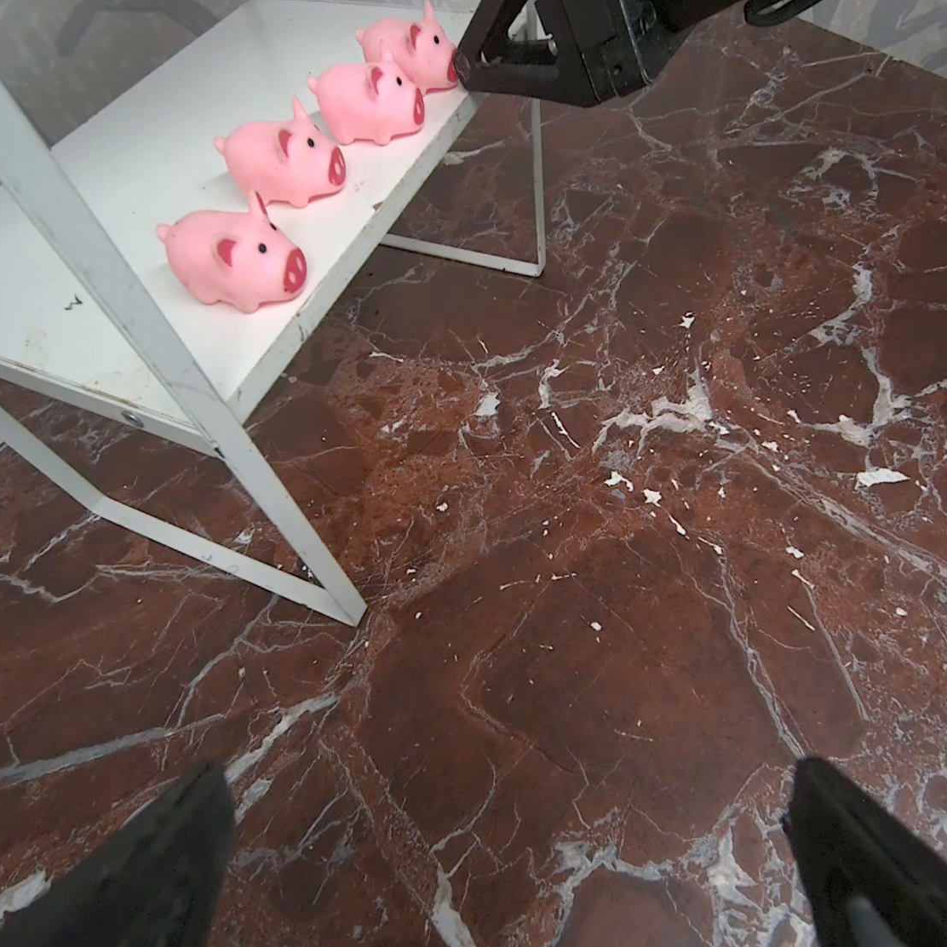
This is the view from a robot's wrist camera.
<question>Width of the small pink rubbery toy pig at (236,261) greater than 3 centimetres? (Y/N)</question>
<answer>Y</answer>
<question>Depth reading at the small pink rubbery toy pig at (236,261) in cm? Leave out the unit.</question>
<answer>19.6</answer>
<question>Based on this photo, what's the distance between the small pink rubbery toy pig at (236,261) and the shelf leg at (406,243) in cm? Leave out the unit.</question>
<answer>31.3</answer>
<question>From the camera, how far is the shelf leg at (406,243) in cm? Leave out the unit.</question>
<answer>48.8</answer>
